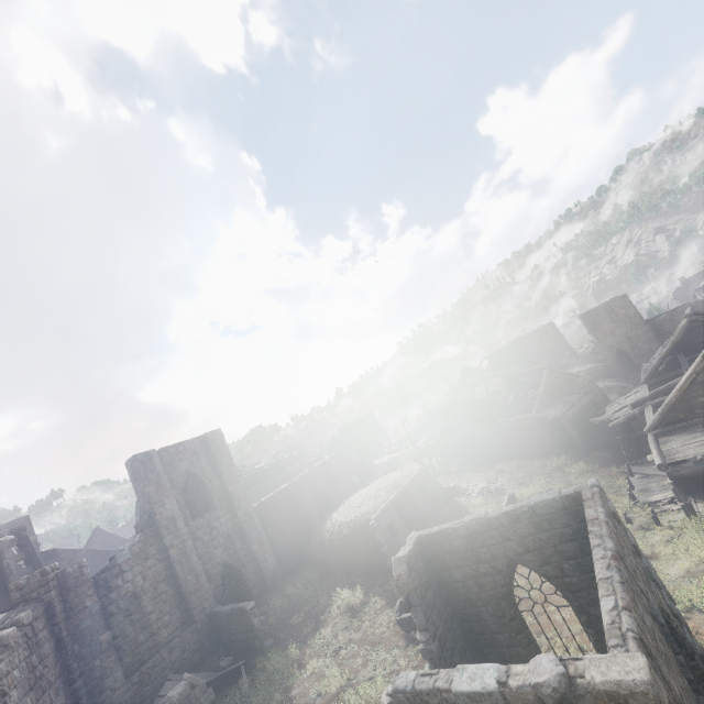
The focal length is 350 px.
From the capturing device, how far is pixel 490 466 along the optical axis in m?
32.7

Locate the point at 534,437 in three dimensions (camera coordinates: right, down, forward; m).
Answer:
(15.40, 7.21, 29.78)

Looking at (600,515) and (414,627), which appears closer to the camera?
(600,515)

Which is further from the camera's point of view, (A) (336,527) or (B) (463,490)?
(B) (463,490)

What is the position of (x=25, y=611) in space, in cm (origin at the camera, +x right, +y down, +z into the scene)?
(-1292, 1026, 1395)

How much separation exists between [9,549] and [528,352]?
63827mm

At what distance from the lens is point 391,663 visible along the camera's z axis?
13852 millimetres

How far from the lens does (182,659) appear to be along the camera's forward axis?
17453 mm

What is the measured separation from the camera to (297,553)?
2539cm

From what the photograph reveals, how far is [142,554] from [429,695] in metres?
18.4

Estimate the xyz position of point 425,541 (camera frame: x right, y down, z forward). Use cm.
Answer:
(240, 624, 1157)

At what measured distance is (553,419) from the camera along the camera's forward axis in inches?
1163

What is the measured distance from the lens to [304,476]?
29344mm

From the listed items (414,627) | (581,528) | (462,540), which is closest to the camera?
(581,528)

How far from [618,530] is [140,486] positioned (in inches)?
874

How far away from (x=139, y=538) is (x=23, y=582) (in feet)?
15.8

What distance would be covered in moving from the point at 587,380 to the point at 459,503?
1850 centimetres

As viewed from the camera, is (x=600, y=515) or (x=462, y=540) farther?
(x=462, y=540)

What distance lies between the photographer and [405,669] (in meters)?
13.3

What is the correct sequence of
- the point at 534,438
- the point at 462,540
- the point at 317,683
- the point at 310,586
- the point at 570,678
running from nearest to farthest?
the point at 570,678 < the point at 462,540 < the point at 317,683 < the point at 310,586 < the point at 534,438

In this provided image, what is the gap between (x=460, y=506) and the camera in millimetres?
24812

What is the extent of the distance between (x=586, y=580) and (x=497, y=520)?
8.05 ft

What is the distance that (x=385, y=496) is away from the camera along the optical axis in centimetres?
2370
